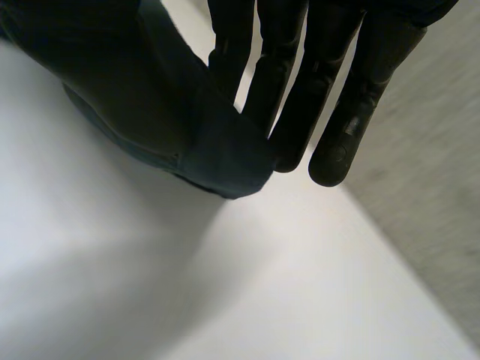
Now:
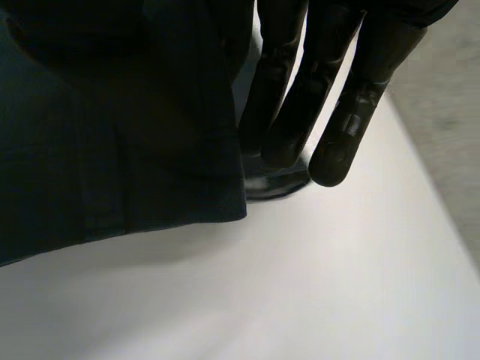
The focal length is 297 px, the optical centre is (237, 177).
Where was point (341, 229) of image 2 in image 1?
[293, 305]
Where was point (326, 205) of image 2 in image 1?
[272, 282]
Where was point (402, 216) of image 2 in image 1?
[358, 274]
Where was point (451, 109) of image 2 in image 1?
[376, 160]
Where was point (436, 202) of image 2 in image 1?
[389, 251]
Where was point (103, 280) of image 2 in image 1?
out of view
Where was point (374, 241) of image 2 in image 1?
[333, 311]
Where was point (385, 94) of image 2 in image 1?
hidden
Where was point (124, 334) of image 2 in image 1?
out of view
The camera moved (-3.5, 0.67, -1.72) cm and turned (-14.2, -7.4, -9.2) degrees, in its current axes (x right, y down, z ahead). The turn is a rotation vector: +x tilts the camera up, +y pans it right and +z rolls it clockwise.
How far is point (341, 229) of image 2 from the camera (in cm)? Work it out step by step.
Same point in image 1: (293, 305)
Lens distortion: small
Without the rotation = (293, 305) rotated by (14.2, 7.4, 9.2) degrees = (313, 237)
Parallax in x = 313 - 341 = -28 px
Pixels from centre = 313 - 237 = 76 px
Depth = (focal length × move right - pixels from centre × move ahead) / parallax = (297 × (-3.5) - 76 × (-1.72)) / (-28) = (-1039.5 - (-130.72)) / (-28) = -908.78 / (-28) = 32.5 cm
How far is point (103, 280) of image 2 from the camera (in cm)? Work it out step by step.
Same point in image 1: out of view, so can't triangulate
Estimated depth ≈ 16.5 cm
